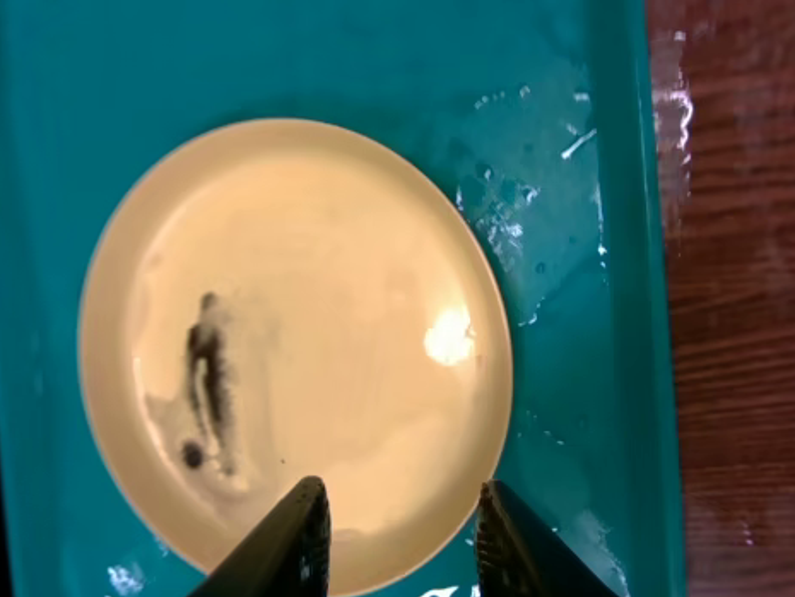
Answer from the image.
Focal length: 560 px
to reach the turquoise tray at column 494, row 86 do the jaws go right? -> Yes
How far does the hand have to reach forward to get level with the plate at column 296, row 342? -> About 13.0 cm
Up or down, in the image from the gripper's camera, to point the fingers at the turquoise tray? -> Up
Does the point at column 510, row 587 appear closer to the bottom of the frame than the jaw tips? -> Yes
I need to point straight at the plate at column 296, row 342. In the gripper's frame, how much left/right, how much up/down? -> 4.4 cm to the left, then 3.8 cm down
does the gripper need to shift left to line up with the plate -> Yes
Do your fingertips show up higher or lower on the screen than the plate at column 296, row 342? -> Lower
